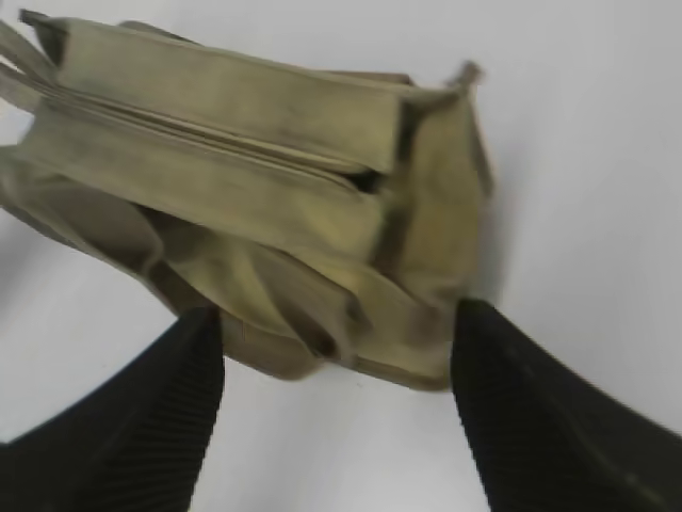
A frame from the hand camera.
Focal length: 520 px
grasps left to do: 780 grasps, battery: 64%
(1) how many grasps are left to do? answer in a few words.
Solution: 780 grasps
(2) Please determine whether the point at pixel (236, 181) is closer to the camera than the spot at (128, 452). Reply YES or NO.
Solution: NO
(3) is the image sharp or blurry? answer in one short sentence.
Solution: it's rather blurry, with soft edges all over.
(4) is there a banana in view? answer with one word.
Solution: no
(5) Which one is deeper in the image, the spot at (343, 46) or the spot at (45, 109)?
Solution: spot at (343, 46)
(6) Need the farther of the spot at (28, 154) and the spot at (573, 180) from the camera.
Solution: spot at (573, 180)
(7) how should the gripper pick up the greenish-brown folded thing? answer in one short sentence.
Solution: pinch one of its raised folds gently and lift slowly, since it looks soft and floppy.
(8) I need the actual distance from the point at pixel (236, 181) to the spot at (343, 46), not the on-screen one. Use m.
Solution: 0.247
